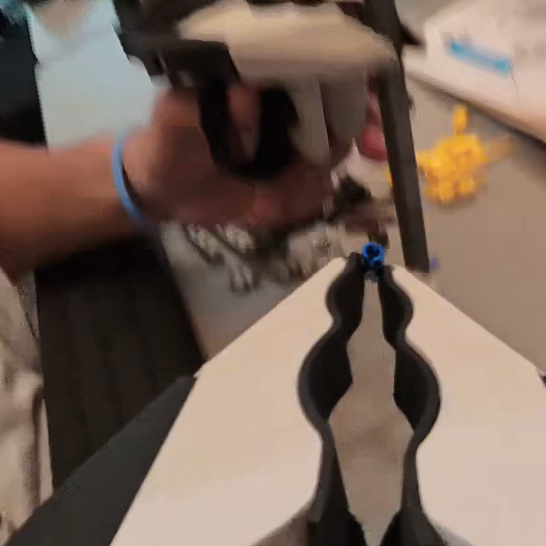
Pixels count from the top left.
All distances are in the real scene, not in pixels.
1. how far between point (40,344) and point (277,158)
~238 millimetres
2. how far between point (477,124) and point (1,62)
~1407 millimetres
3. how far between point (244,456) and point (369,179)
~354 millimetres
4. Which one is closer up, point (277,158) or point (1,62)?
point (277,158)
5. I want to know how far point (369,179) is from the camera.
~413 millimetres
6. Is the camera closer to point (40,344) than to point (421,19)?
yes
